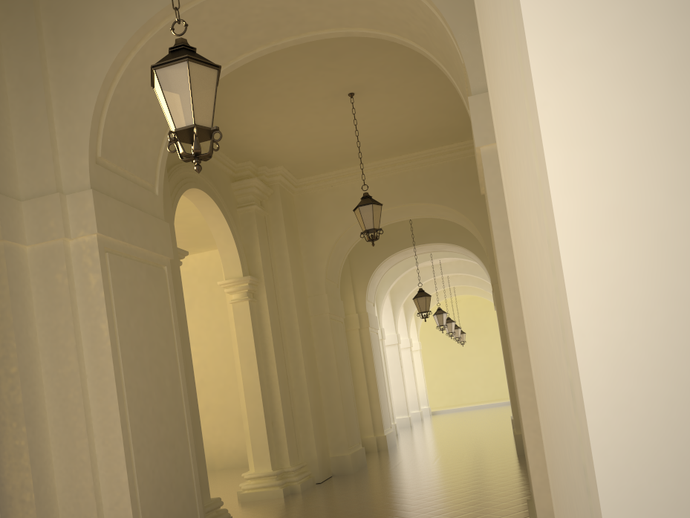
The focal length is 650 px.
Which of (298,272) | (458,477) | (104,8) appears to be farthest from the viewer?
(298,272)

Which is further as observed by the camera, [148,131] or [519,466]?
[519,466]

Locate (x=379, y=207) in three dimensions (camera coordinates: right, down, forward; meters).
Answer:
(0.55, -0.80, 10.78)

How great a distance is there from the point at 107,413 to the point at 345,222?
9274 mm

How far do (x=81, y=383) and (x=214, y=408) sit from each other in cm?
1396

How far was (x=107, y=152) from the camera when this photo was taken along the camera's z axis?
22.1 feet

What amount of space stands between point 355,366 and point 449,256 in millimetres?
7050

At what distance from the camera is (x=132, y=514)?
18.8 feet

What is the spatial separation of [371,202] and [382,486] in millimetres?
4986

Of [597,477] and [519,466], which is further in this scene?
[519,466]

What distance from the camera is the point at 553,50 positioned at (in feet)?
3.09

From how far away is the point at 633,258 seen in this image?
2.85 ft

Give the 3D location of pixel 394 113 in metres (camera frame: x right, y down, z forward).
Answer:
(0.89, -2.56, 12.26)

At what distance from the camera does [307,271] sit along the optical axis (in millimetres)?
14692

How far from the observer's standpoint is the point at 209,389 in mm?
19563

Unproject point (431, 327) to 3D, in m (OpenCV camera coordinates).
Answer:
(5.40, 4.24, 40.33)

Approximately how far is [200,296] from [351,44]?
1202 cm

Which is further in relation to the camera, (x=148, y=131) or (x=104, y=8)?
(x=148, y=131)

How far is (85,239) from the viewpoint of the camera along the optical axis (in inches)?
248

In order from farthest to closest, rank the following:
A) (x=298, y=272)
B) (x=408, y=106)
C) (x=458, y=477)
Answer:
(x=298, y=272) > (x=408, y=106) > (x=458, y=477)

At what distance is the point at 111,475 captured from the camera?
5.85 metres

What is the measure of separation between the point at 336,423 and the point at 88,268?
876cm

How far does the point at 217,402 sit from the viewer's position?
1943 centimetres
